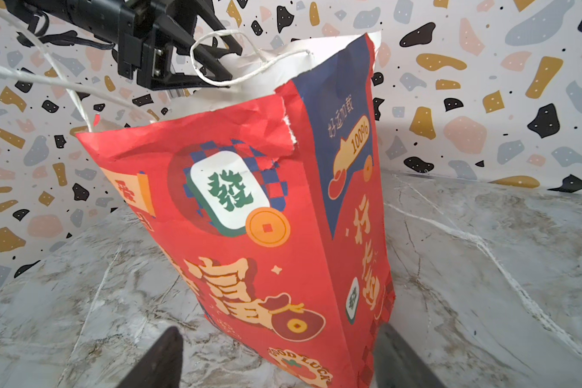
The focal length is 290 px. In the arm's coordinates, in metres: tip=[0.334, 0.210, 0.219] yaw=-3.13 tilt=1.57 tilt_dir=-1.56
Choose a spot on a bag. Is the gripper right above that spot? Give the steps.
Bag: pixel (249, 185)
Spot straight below the gripper: below the picture
Offset right in the picture ≈ -0.009 m
Offset up in the picture ≈ 0.067 m
Picture right, in the arm's axes = (cos(yaw), sin(yaw)) = (cos(-3.13), sin(-3.13)) = (-1.000, -0.012)
Picture up, in the arm's axes = (-sin(yaw), cos(yaw)) = (0.012, -1.000)
Move = offset right * picture right + offset up * picture up = -0.009 * (-1.000, -0.012) + 0.067 * (0.012, -1.000) = (0.010, -0.067) m
Target = tip + move = (0.334, 0.210) + (0.010, -0.067) = (0.344, 0.143) m
Distance to move = sqrt(0.010^2 + (-0.067)^2) = 0.068 m
Lined up (within 0.02 m)? 0.068 >= 0.02, so no
